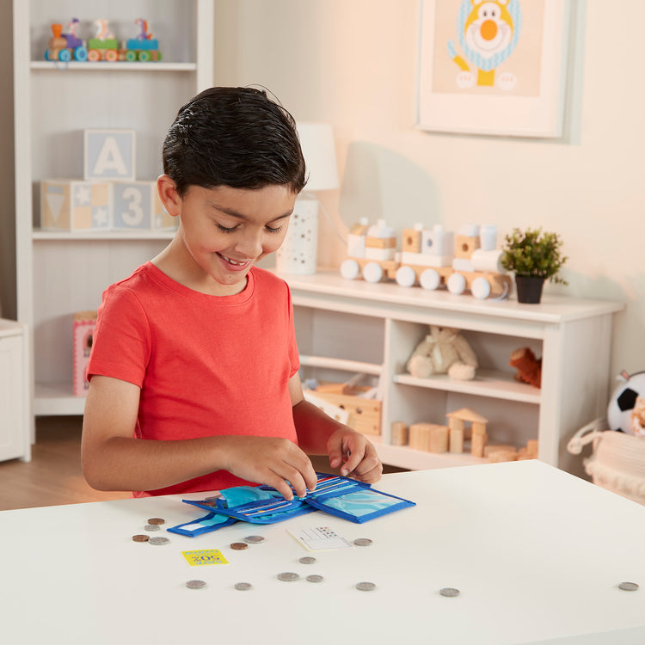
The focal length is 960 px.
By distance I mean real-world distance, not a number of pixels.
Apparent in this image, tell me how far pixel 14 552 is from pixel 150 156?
2879mm

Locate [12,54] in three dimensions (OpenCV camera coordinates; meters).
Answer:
(-1.19, -1.03, 3.70)

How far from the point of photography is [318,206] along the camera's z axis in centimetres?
343

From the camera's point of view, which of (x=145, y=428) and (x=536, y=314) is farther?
(x=536, y=314)

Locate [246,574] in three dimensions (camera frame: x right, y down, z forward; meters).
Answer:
(-0.07, 0.25, 0.94)

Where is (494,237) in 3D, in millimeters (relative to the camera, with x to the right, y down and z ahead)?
(531, -262, 2971)

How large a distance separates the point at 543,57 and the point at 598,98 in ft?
0.72

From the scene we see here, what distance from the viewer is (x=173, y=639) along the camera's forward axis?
80 centimetres

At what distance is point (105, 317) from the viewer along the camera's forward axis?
4.02ft

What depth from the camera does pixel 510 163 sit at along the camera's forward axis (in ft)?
10.2

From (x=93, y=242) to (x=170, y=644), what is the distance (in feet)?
9.99

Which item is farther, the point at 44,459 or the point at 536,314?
the point at 44,459

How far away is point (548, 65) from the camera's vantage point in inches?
116

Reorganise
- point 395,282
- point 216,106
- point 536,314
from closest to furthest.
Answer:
point 216,106, point 536,314, point 395,282

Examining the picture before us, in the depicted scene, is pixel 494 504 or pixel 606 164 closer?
pixel 494 504

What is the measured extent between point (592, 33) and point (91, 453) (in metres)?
2.28

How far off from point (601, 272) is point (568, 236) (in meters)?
0.15

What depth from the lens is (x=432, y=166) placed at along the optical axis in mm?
3301

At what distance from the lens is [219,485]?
4.13ft

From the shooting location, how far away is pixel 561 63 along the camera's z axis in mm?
2924

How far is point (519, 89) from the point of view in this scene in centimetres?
303

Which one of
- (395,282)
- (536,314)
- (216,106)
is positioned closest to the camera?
(216,106)

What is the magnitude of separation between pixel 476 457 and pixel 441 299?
50cm
